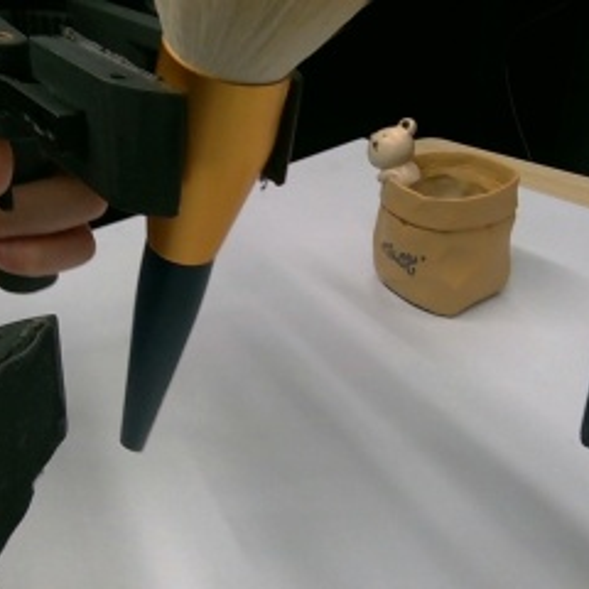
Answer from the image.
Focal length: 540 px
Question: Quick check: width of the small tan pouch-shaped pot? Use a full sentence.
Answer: The small tan pouch-shaped pot has a width of 7.5 centimeters.

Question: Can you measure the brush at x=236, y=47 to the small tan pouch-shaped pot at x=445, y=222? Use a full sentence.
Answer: Measured in 3D, the distance from the brush at x=236, y=47 to the small tan pouch-shaped pot at x=445, y=222 is 22.9 centimeters.

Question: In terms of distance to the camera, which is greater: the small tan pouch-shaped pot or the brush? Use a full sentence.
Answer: Ranking the small tan pouch-shaped pot and the brush by depth, the farther comes out as the small tan pouch-shaped pot.

